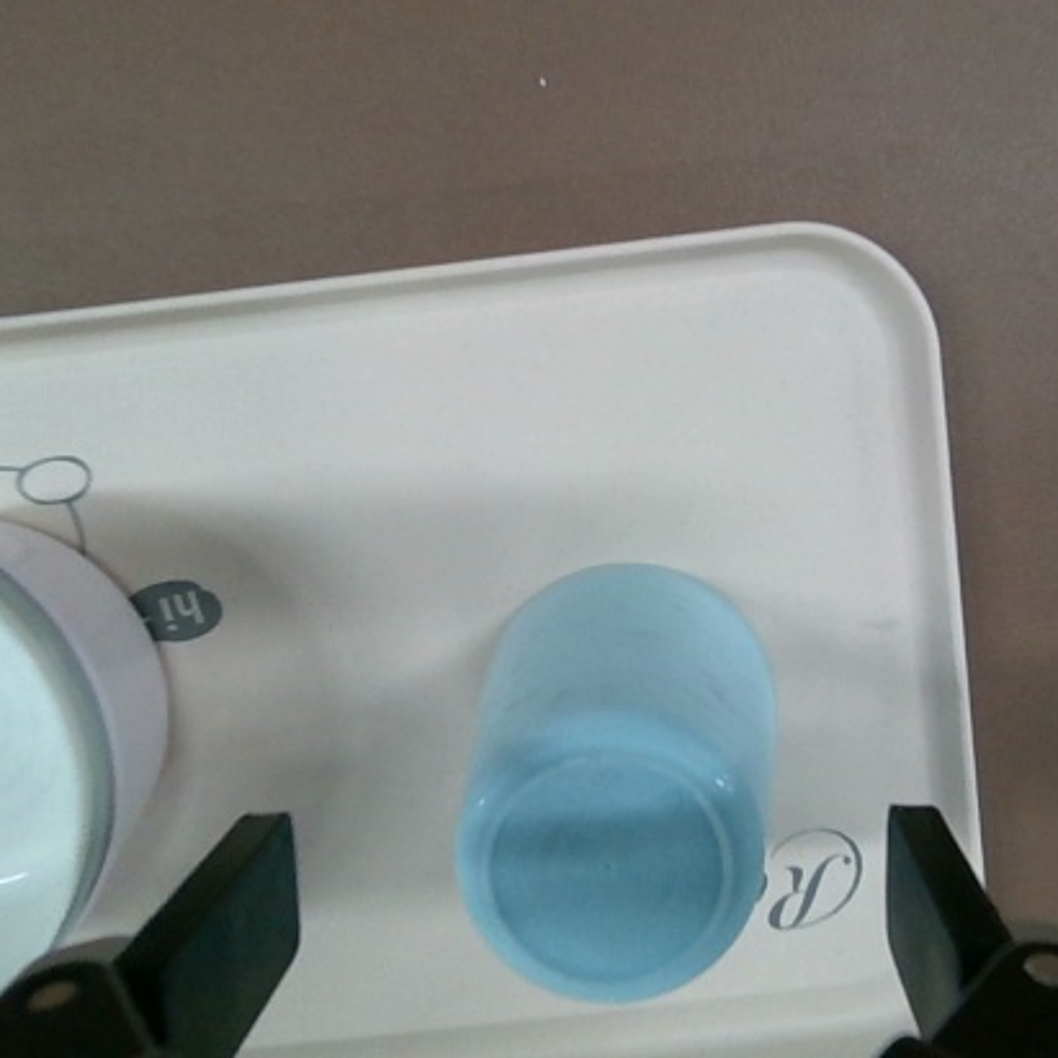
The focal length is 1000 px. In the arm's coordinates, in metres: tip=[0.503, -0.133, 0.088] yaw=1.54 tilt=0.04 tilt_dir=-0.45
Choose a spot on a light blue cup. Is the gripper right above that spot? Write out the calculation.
Light blue cup: pixel (613, 788)
Going straight down, the gripper lands at: (596, 828)
Error right in the picture ≈ 0.003 m
Error up in the picture ≈ 0.006 m
Picture right, in the arm's axes = (cos(yaw), sin(yaw)) = (cos(1.54), sin(1.54)) = (0.031, 1.000)
Picture up, in the arm's axes = (-sin(yaw), cos(yaw)) = (-1.000, 0.031)
Move = error right × picture right + error up × picture up = 0.003 × (0.031, 1.000) + 0.006 × (-1.000, 0.031) = (-0.006, 0.003) m
New position = tip + move = (0.503, -0.133) + (-0.006, 0.003) = (0.497, -0.130) m
Length of the move = √((-0.006)² + 0.003²) = 0.007 m
Lined up (within 0.02 m)? 0.007 < 0.02, so yes
